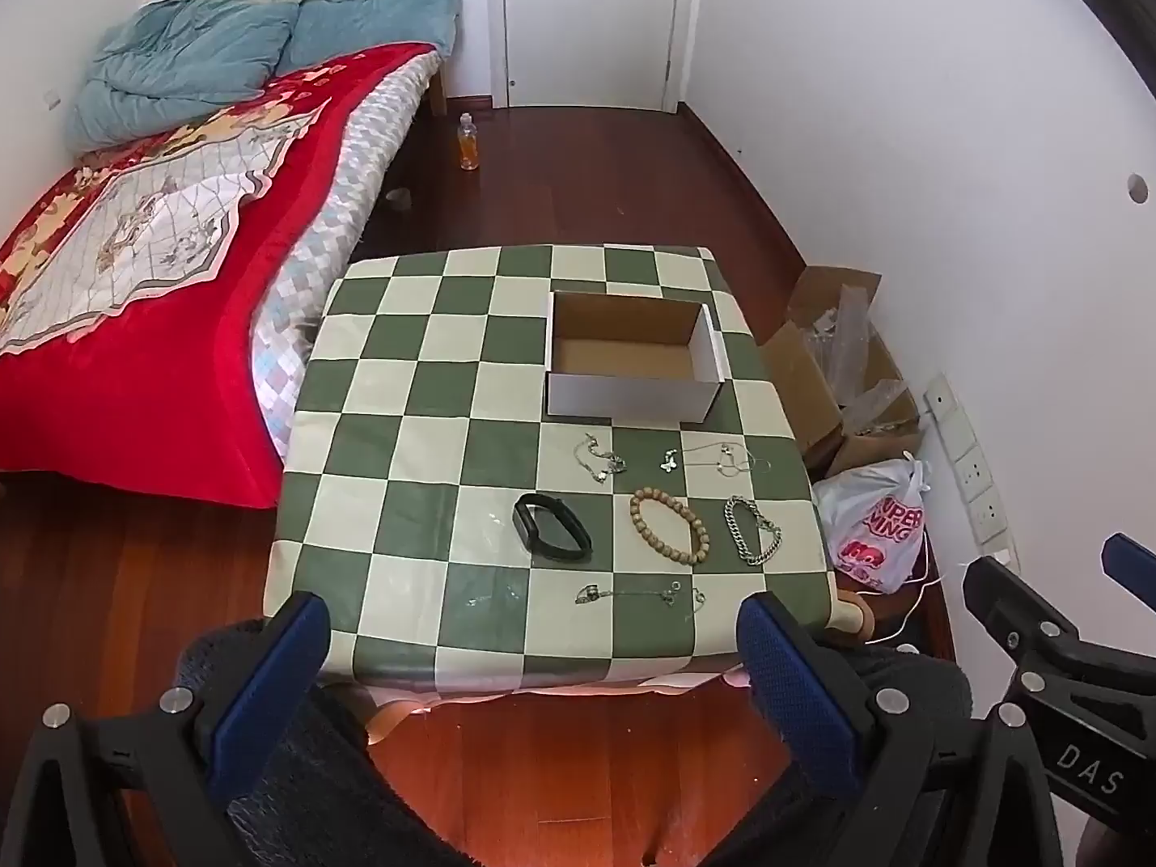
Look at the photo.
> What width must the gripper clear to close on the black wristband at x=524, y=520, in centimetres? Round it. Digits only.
5
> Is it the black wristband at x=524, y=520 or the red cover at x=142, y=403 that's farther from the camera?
red cover
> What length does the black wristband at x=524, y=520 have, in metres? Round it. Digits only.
0.07
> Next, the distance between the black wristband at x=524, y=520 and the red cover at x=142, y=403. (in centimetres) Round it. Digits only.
58
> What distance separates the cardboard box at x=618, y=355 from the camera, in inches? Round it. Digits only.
22
